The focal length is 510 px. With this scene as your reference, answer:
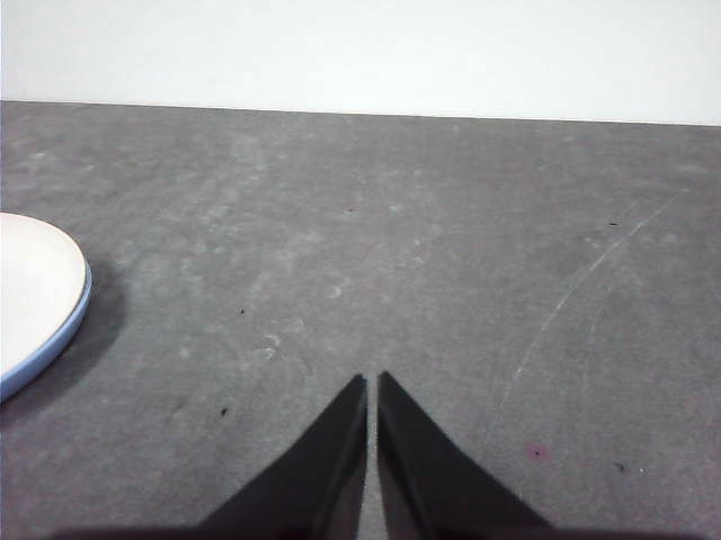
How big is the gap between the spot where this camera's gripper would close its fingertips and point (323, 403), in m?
0.155

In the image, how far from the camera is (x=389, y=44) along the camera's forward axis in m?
0.646

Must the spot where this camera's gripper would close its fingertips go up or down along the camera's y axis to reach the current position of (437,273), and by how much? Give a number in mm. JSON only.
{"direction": "up", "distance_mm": 26}

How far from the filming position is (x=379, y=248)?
405 mm

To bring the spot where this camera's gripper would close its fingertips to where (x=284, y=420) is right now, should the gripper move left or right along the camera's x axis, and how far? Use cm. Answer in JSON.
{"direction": "left", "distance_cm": 4.5}

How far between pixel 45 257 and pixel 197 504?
0.225 m

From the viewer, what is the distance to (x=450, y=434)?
0.834ft

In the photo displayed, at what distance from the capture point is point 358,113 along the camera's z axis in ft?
2.296

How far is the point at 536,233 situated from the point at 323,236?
17.8 centimetres

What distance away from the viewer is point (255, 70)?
68.3cm

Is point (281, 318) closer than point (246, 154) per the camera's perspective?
Yes

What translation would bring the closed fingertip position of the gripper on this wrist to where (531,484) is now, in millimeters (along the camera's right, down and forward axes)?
(72, 69, 109)

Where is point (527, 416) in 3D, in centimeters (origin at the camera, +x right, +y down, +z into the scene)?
(8.2, 7.7, 26.4)

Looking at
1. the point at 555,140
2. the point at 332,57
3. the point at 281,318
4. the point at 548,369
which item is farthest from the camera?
the point at 332,57

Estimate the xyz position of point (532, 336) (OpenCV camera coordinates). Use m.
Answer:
(0.101, 0.043, 0.316)

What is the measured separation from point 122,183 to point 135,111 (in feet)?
0.821

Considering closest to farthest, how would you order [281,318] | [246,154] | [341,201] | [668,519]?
[668,519] < [281,318] < [341,201] < [246,154]

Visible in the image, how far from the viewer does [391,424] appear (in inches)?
3.74

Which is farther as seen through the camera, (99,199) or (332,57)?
(332,57)

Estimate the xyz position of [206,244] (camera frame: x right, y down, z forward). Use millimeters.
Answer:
(-131, -19, 410)

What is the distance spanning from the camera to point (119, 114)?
2.303 ft

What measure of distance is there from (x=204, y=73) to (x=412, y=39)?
284 mm

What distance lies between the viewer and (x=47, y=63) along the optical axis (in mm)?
709

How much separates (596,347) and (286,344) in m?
0.188

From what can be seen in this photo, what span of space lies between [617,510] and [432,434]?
0.587 feet

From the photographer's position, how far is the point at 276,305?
0.342m
